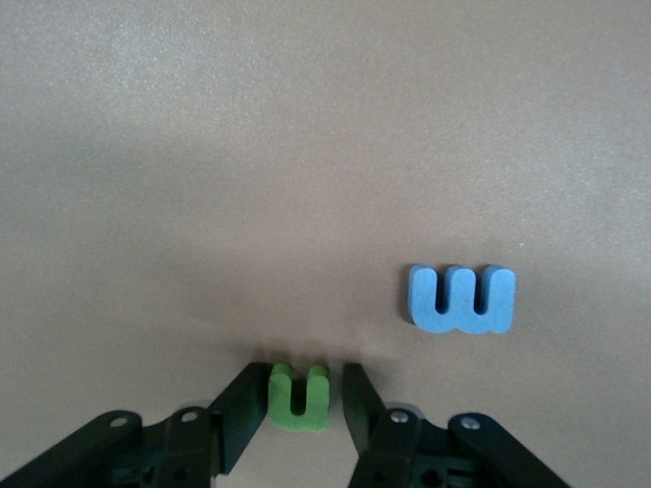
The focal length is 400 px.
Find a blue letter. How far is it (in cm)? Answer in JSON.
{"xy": [462, 299], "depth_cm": 13.9}
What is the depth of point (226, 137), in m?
0.138
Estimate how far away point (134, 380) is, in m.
0.154
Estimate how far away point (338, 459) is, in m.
0.158
